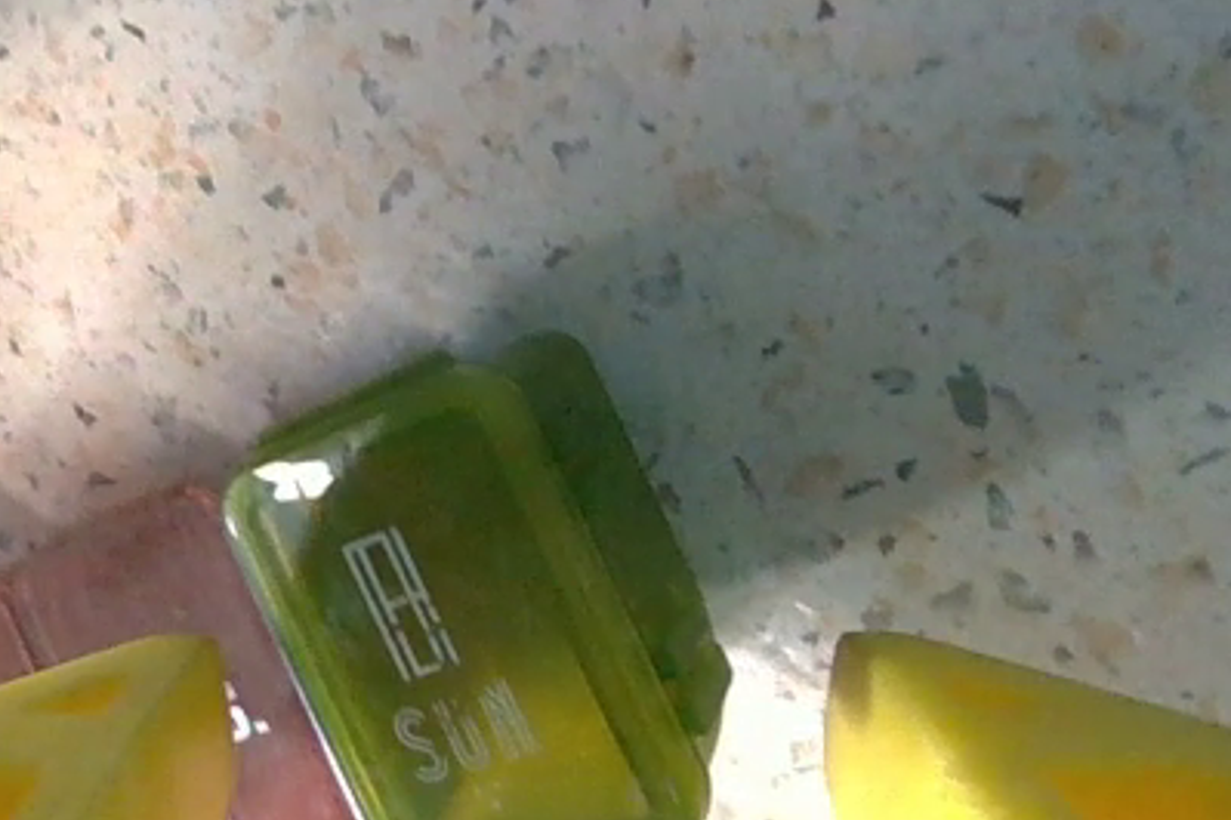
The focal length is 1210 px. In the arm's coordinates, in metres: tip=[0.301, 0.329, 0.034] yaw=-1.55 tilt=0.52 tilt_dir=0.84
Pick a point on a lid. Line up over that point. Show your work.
Lid: at (519, 759)
Going straight down, the gripper lands at: (525, 695)
Error right in the image ~ 0.001 m
Error up in the image ~ -0.004 m
Image right, in the arm's axes = (cos(yaw), sin(yaw)) = (cos(-1.55), sin(-1.55)) = (0.021, -1.000)
Image up, in the arm's axes = (-sin(yaw), cos(yaw)) = (1.000, 0.021)
Move = error right * image right + error up * image up = 0.001 * (0.021, -1.000) + (-0.004) * (1.000, 0.021) = (-0.004, -0.001) m
New position = tip + move = (0.301, 0.329) + (-0.004, -0.001) = (0.297, 0.328) m
Distance to move = sqrt((-0.004)**2 + (-0.001)**2) = 0.004 m
Lined up before moving (within 0.02 m)? 0.004 < 0.02, so yes
